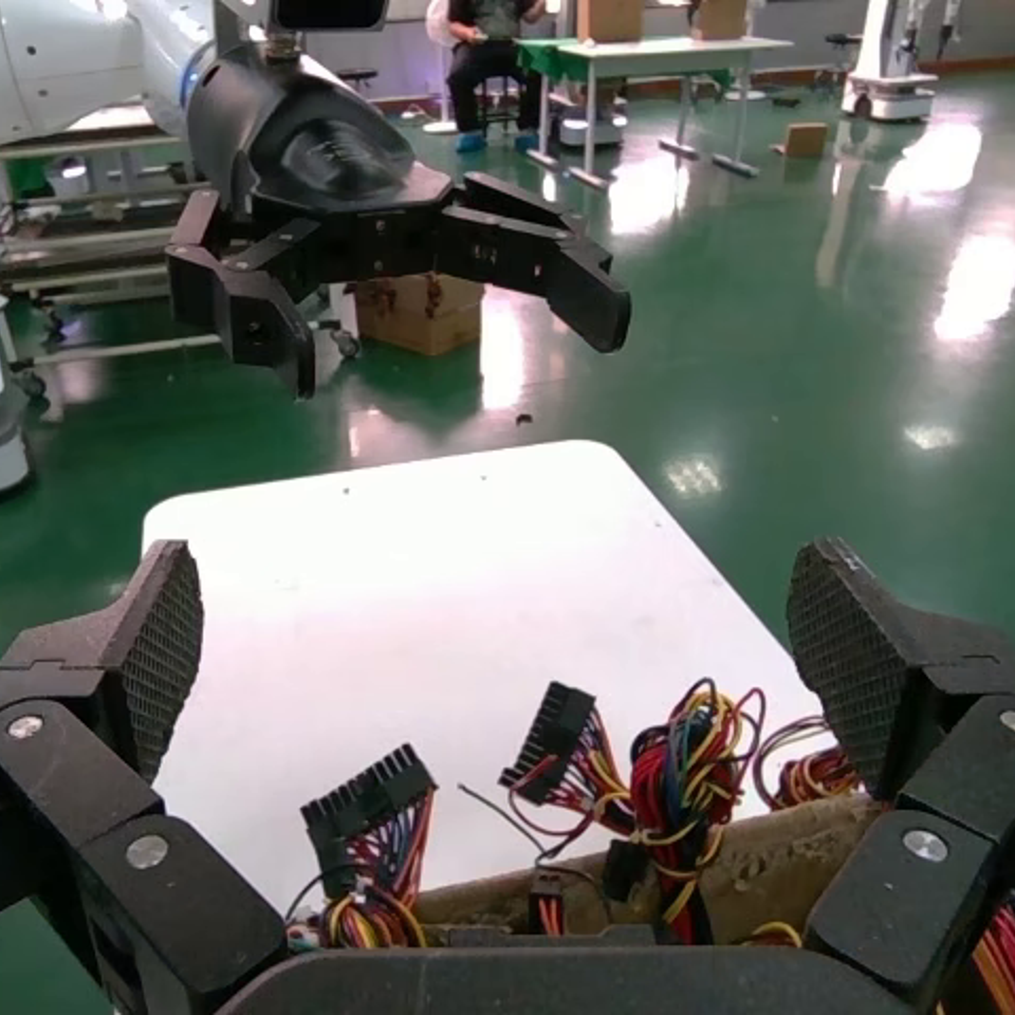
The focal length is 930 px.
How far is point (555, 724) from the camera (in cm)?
39.1
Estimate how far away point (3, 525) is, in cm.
231.2
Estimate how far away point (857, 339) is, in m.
3.203
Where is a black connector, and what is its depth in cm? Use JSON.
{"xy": [565, 709], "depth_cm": 39.3}
